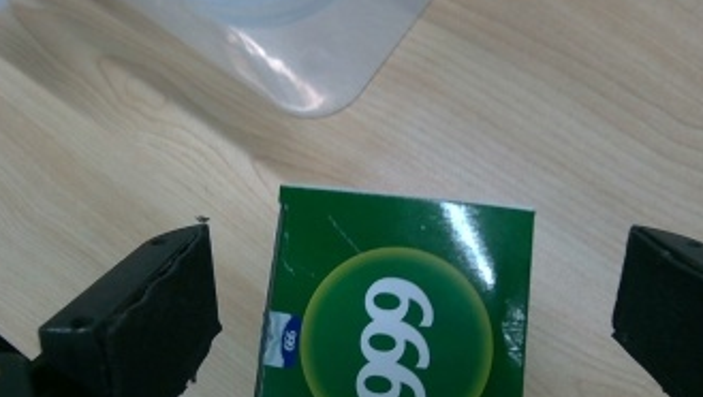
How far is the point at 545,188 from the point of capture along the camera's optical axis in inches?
8.20

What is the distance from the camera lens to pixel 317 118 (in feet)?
0.74

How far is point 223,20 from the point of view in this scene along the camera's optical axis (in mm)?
238

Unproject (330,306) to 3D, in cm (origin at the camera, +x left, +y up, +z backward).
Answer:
(0.6, -3.1, -13.1)

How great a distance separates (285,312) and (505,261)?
0.06 m

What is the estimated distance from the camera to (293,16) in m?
0.23

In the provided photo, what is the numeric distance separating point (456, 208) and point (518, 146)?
9.7 centimetres

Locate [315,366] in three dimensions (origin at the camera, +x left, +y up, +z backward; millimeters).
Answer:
(10, -47, -129)

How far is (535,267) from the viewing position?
0.20m

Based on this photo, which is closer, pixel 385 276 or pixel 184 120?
pixel 385 276

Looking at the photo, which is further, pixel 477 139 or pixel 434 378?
pixel 477 139

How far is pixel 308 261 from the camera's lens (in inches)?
5.29

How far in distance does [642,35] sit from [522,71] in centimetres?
6.0

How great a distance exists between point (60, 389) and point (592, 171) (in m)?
0.21

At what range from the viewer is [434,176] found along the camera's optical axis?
0.704ft

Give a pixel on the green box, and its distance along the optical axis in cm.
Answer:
[396,334], 12.8 cm

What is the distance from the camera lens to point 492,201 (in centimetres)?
21.0

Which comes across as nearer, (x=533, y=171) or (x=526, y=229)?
(x=526, y=229)

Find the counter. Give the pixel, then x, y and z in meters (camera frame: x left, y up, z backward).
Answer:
(616, 88), at (-0.125, 0.052, -0.214)
